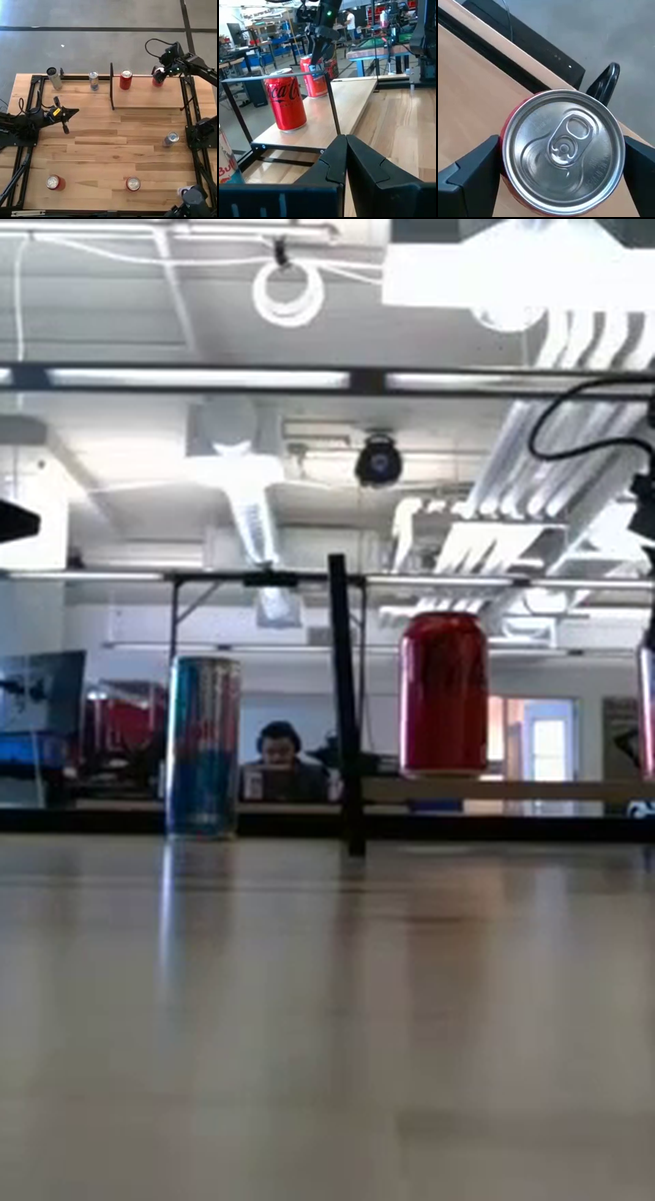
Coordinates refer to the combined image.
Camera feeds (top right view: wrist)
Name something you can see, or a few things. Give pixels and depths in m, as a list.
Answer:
- red can (562, 153): 0.092 m

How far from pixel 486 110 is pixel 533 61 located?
81mm

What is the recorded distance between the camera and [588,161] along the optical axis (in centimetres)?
9.3

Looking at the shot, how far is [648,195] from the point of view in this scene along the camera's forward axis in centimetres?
7.8

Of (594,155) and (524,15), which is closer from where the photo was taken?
(594,155)

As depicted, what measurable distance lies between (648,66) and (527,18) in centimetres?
71.4

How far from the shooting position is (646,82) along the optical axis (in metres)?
1.13

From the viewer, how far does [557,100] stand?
3.83 inches

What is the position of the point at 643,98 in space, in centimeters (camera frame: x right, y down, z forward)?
(51.3, -5.3, 111.5)

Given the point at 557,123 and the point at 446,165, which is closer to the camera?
the point at 557,123

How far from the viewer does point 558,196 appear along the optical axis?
0.288 ft

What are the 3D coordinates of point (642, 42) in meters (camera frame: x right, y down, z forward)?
(0.537, -0.367, 1.172)

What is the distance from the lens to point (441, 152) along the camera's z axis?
0.671ft

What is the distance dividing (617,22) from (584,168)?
126.8cm

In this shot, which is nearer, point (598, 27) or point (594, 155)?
point (594, 155)

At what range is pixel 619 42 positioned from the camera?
45.90 inches

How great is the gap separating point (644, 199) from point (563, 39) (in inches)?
45.16

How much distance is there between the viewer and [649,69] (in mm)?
1146
